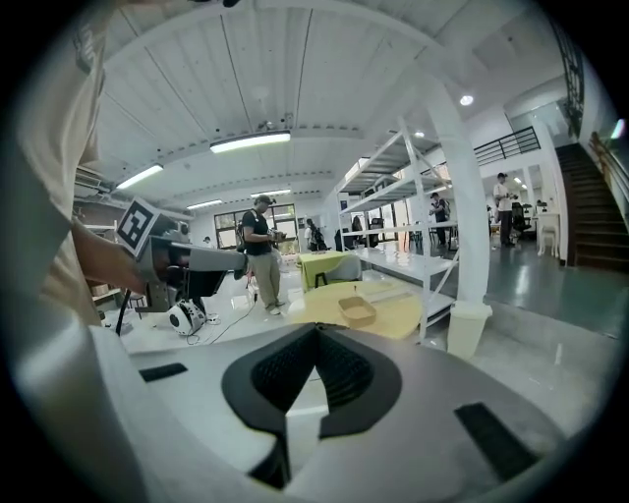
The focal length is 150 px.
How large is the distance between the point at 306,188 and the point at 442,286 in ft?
14.969

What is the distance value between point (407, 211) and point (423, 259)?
22.544ft

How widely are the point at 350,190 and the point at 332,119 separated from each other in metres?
1.339

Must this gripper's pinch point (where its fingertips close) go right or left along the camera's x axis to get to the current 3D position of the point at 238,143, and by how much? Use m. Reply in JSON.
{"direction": "left", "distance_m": 1.094}

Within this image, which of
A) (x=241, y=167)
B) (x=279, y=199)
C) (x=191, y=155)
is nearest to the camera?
(x=191, y=155)

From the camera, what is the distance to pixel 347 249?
126.15 inches

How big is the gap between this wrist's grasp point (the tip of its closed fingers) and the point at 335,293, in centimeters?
75.1

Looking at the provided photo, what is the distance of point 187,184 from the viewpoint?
10.138 ft

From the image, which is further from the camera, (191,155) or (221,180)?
(221,180)

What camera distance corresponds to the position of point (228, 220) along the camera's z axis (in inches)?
177.99

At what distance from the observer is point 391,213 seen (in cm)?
702.0

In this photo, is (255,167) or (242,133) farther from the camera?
(255,167)

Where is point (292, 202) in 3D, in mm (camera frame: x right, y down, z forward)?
(-778, -1531, 5020)

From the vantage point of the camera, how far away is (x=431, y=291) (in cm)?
159.3

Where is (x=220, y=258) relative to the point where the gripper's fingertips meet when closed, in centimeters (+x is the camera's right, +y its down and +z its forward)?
(-12.2, -3.7, 7.7)

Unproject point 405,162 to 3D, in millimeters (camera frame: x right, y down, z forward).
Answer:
(1214, -1131, 1655)

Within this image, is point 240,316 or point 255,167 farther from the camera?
point 255,167

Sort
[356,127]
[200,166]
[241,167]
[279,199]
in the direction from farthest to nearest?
[279,199] → [241,167] → [200,166] → [356,127]

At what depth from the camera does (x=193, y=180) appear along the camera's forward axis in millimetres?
3009

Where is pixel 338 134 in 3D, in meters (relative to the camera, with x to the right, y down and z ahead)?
(0.423, -2.009, 2.259)

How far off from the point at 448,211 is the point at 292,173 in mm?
4768

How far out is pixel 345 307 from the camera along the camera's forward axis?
0.607 meters

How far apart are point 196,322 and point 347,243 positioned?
332.6cm

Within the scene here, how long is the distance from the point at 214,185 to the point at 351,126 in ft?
12.597

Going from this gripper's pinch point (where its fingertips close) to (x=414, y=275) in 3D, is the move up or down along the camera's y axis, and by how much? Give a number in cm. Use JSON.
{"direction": "down", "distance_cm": 21.0}

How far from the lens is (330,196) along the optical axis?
5119mm

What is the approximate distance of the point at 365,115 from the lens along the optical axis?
1912 millimetres
